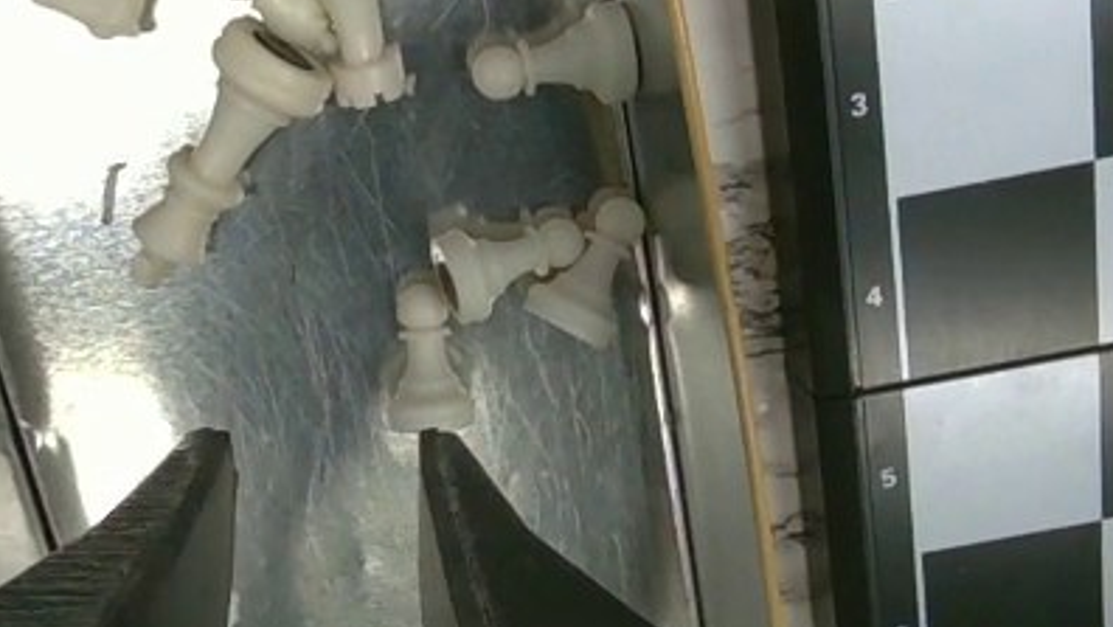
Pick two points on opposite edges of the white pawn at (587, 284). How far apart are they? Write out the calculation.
Physical size ≈ 2.5 cm
Edges: (562, 331), (634, 203)
Size in pixels = √((634 − 562)² + (331 − 203)²) = 147 px
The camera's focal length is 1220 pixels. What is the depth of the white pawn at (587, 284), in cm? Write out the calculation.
Depth = focal length × physical size / size in pixels = 1220 × 2.5 / 147 = 20.7 cm
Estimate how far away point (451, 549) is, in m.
0.102
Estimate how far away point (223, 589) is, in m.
0.130
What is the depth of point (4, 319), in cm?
21.2
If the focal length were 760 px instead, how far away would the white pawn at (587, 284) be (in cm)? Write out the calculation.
Depth = focal length × physical size / size in pixels = 760 × 2.5 / 147 = 12.9 cm
